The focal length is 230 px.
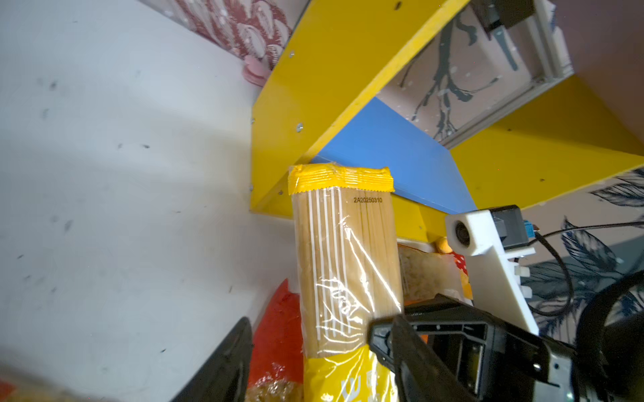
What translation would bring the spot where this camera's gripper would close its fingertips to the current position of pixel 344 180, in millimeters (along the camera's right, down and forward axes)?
(19, -62, 75)

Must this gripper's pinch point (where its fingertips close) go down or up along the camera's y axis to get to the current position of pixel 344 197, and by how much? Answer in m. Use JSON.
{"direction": "up", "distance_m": 0.050}

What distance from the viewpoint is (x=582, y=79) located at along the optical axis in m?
0.43

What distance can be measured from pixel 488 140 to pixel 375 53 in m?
0.52

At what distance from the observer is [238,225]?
0.31 metres

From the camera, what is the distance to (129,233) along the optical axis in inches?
9.04

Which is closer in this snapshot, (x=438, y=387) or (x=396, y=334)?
(x=438, y=387)

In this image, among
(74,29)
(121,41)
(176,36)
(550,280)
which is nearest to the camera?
(74,29)

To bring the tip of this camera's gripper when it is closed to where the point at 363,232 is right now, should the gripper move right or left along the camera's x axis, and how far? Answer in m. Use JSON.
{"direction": "right", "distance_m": 0.032}

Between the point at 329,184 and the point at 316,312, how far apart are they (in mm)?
82

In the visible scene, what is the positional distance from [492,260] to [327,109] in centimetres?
17.9

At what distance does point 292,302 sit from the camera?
10.81 inches

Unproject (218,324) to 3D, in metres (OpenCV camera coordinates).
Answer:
(-0.110, 0.129, 0.243)

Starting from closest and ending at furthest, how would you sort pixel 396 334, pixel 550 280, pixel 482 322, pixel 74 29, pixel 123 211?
pixel 396 334, pixel 482 322, pixel 123 211, pixel 74 29, pixel 550 280

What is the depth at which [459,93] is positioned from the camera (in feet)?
2.21

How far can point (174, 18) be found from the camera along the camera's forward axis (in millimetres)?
420

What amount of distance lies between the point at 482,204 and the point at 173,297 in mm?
616

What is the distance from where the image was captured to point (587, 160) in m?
0.41

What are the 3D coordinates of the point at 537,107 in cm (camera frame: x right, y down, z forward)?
(46.3, -17.7, 48.2)

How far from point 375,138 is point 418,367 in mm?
313

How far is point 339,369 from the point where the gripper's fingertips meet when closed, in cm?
7.8

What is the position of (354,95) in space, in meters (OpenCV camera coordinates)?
(0.027, -0.076, 0.184)

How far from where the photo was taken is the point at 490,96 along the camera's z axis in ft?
2.28

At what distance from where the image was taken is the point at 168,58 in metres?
0.35

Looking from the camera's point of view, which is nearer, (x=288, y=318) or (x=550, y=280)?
(x=288, y=318)

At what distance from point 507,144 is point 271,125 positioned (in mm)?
532

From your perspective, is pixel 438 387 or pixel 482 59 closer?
pixel 438 387
